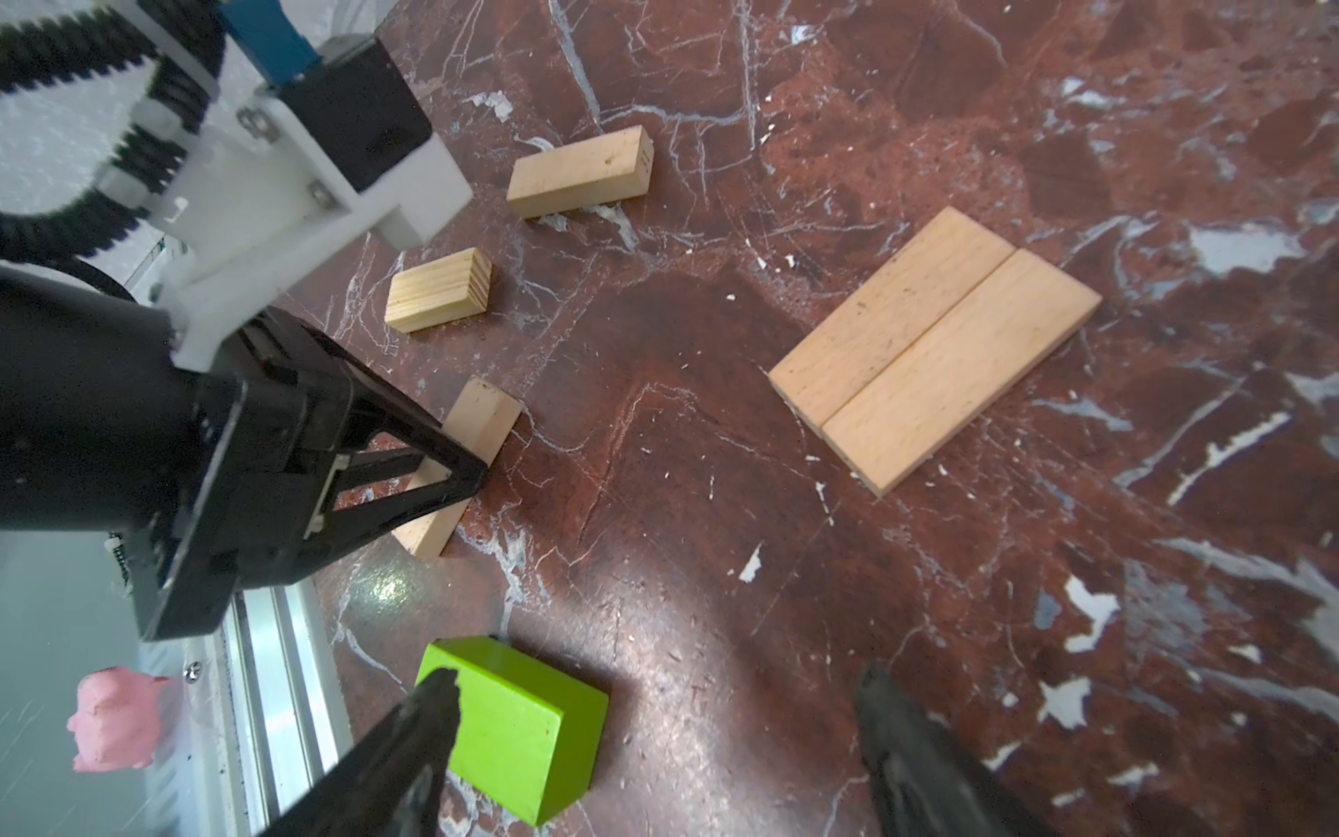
> closest to cam between the pale wood block at [1029, 306] and the plank at [439, 291]? Reply in plain English.
Looking at the pale wood block at [1029, 306] and the plank at [439, 291], the camera sits closer to the pale wood block.
> Could a parallel gripper set to 0.08 m close around the plank at [439, 291]?
Yep
> Please give distance of the lime-green block at [532, 716] from the plank at [439, 291]. Reply in plain English.
The lime-green block at [532, 716] and the plank at [439, 291] sit about 0.195 m from each other.
